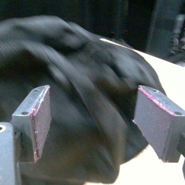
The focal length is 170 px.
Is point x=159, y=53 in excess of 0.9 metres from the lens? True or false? true
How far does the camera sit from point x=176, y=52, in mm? 1457 millimetres
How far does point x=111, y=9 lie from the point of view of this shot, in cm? 102.1 centimetres
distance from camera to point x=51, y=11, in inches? 38.0 inches
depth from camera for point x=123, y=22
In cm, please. 108.5 centimetres
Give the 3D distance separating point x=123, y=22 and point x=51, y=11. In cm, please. 46.0 centimetres
